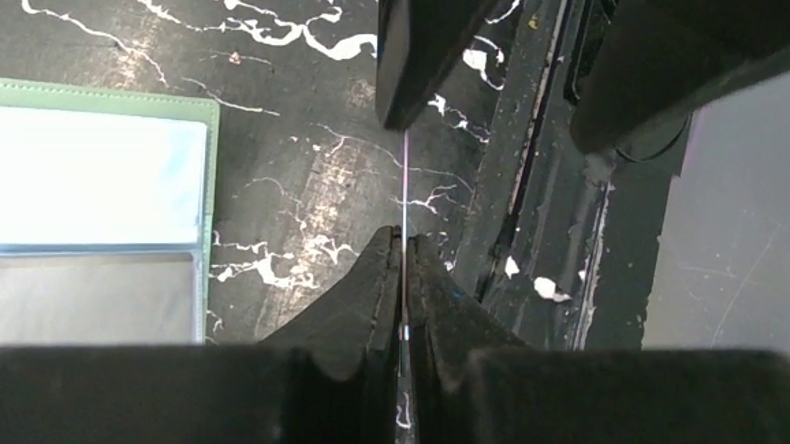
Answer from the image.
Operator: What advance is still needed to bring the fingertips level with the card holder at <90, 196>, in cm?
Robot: Approx. 8.4 centimeters
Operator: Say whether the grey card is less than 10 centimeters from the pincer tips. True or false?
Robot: False
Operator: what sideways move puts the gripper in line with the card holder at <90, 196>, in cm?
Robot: Left 14.7 centimeters
